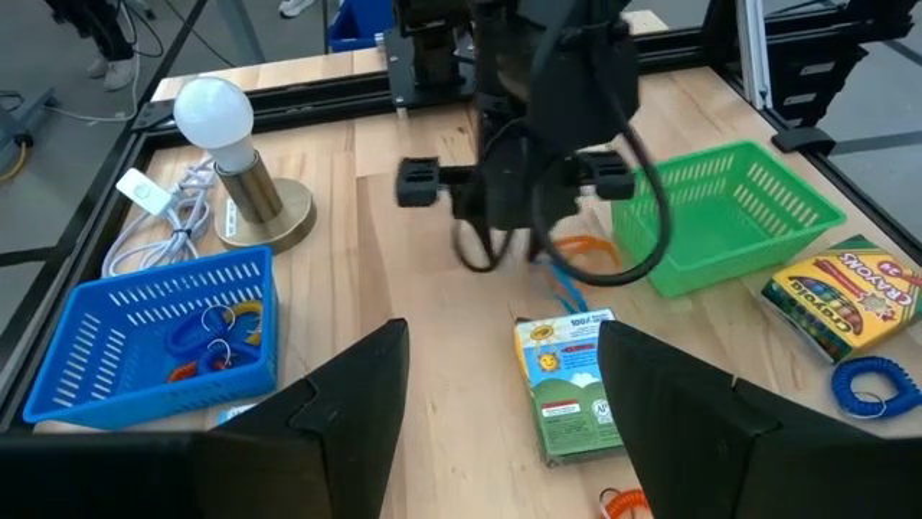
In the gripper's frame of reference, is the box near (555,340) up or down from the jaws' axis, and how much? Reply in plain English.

The gripper should go 11.0cm down.

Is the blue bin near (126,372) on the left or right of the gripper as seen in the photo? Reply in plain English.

left

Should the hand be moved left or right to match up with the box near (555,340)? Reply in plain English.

Right for the box near (555,340).

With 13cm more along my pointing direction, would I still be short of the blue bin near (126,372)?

Yes.

